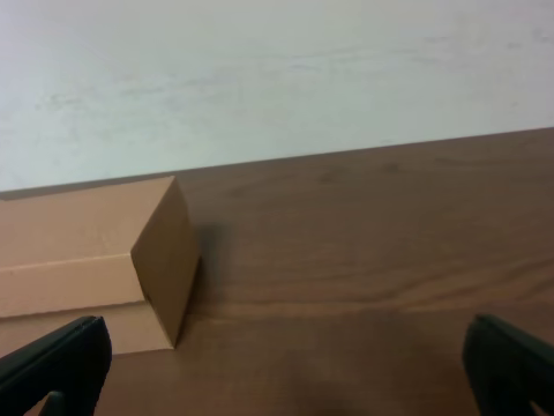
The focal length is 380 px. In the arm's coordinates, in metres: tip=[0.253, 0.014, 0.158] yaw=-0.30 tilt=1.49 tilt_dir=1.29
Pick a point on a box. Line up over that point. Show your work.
Box: pixel (58, 258)
Where the gripper would land: below the picture
Error right in the picture ≈ -0.174 m
Error up in the picture ≈ 0.146 m
Picture right, in the arm's axes = (cos(yaw), sin(yaw)) = (cos(-0.30), sin(-0.30)) = (0.955, -0.296)
Picture up, in the arm's axes = (-sin(yaw), cos(yaw)) = (0.296, 0.955)
Move = error right · picture right + error up · picture up = -0.174 · (0.955, -0.296) + 0.146 · (0.296, 0.955) = (-0.123, 0.191) m
New position = tip + move = (0.253, 0.014) + (-0.123, 0.191) = (0.130, 0.205) m
Length of the move = √((-0.123)² + 0.191²) = 0.227 m
Lined up to begin with (within 0.02 m)? 0.227 ≥ 0.02, so no
